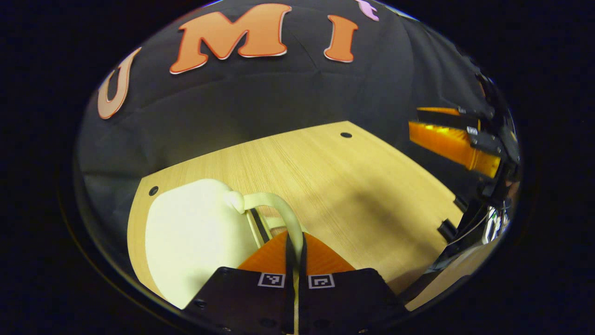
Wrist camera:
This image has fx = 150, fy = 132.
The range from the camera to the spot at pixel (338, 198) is 0.41 m.
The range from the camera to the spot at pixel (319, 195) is 0.43 m.
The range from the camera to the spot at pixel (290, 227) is 0.13 m.
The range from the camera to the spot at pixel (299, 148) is 0.58 m.
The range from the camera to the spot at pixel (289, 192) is 0.43 m.
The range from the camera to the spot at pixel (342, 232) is 0.33 m.
